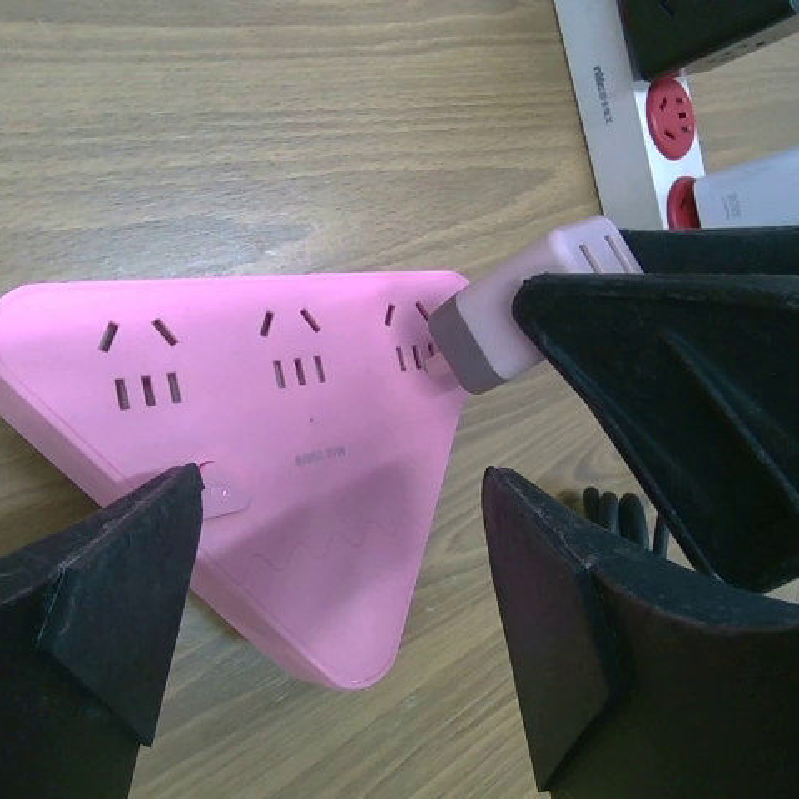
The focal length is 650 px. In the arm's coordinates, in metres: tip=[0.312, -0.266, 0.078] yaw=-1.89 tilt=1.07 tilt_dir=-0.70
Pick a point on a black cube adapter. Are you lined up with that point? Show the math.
Black cube adapter: pixel (674, 34)
Going straight down, the gripper lands at: (285, 475)
Gap right in the picture: about 0.156 m
Gap up in the picture: about 0.166 m
Picture right, in the arm's axes = (cos(yaw), sin(yaw)) = (cos(-1.89), sin(-1.89)) = (-0.314, -0.949)
Picture up, in the arm's axes = (-sin(yaw), cos(yaw)) = (0.949, -0.314)
Move = gap right * picture right + gap up * picture up = 0.156 * (-0.314, -0.949) + 0.166 * (0.949, -0.314) = (0.109, -0.200) m
New position = tip + move = (0.312, -0.266) + (0.109, -0.200) = (0.421, -0.466) m
Length of the move = sqrt(0.109^2 + (-0.200)^2) = 0.228 m
Lined up (within 0.02 m)? 0.228 >= 0.02, so no
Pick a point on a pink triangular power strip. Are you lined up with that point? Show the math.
Pink triangular power strip: pixel (287, 383)
Going straight down, the gripper lands at: (285, 475)
Gap right in the picture: about 0.001 m
Gap up in the picture: about 0.025 m
Picture right, in the arm's axes = (cos(yaw), sin(yaw)) = (cos(-1.89), sin(-1.89)) = (-0.314, -0.949)
Picture up, in the arm's axes = (-sin(yaw), cos(yaw)) = (0.949, -0.314)
Move = gap right * picture right + gap up * picture up = 0.001 * (-0.314, -0.949) + 0.025 * (0.949, -0.314) = (0.023, -0.009) m
New position = tip + move = (0.312, -0.266) + (0.023, -0.009) = (0.335, -0.275) m
Length of the move = sqrt(0.023^2 + (-0.009)^2) = 0.025 m
Lined up (within 0.02 m)? 0.025 >= 0.02, so no
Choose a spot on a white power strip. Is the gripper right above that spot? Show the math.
White power strip: pixel (635, 175)
Going straight down, the gripper lands at: (285, 475)
Gap right in the picture: about 0.180 m
Gap up in the picture: about 0.128 m
Picture right, in the arm's axes = (cos(yaw), sin(yaw)) = (cos(-1.89), sin(-1.89)) = (-0.314, -0.949)
Picture up, in the arm's axes = (-sin(yaw), cos(yaw)) = (0.949, -0.314)
Move = gap right * picture right + gap up * picture up = 0.180 * (-0.314, -0.949) + 0.128 * (0.949, -0.314) = (0.065, -0.211) m
New position = tip + move = (0.312, -0.266) + (0.065, -0.211) = (0.377, -0.477) m
Length of the move = sqrt(0.065^2 + (-0.211)^2) = 0.221 m
Lined up (within 0.02 m)? 0.221 >= 0.02, so no
